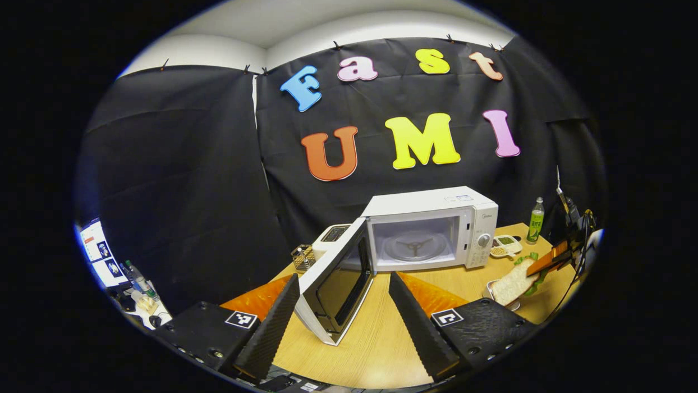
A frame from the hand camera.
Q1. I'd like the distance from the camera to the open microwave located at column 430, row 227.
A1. Approximately 0.644 m.

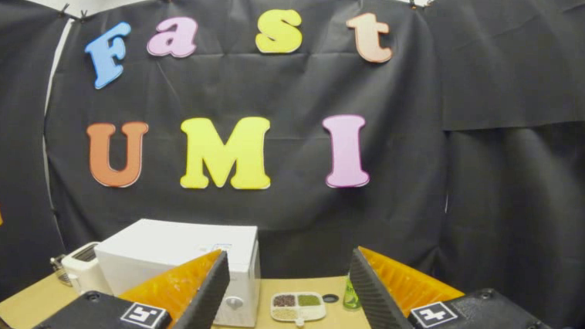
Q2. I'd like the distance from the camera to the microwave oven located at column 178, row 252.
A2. Approximately 0.513 m.

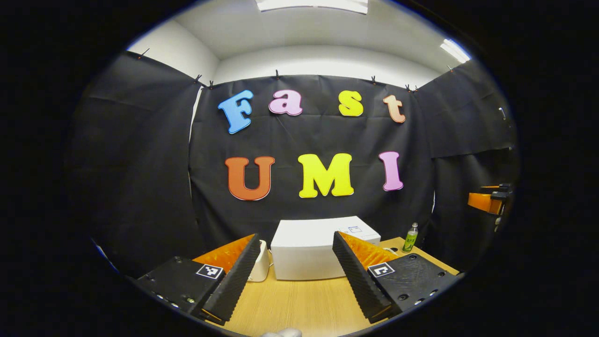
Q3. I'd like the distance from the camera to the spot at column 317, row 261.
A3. Approximately 0.425 m.

